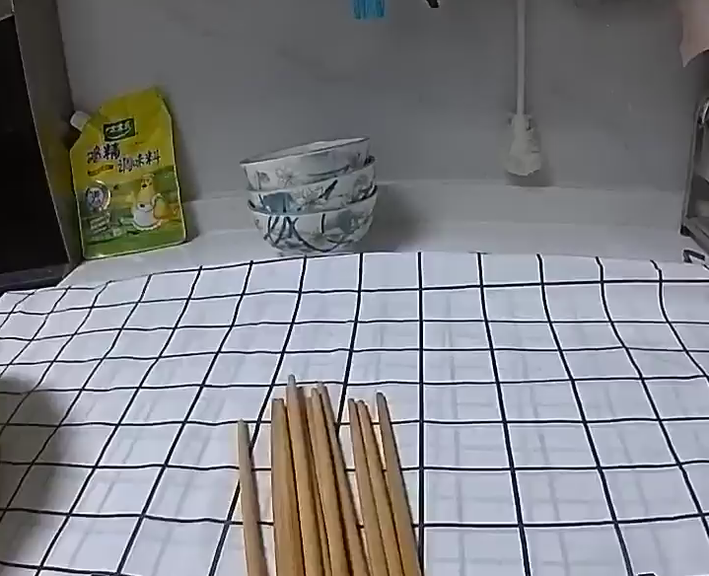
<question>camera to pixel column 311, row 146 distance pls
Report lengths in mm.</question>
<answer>557 mm.</answer>
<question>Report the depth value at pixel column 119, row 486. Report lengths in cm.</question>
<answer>30.0 cm.</answer>
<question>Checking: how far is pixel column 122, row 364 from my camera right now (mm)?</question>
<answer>418 mm.</answer>
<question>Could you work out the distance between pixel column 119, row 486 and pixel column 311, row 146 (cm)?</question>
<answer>36.0 cm.</answer>
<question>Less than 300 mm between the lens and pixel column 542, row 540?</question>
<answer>Yes.</answer>
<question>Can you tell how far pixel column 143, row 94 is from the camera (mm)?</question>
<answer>611 mm.</answer>
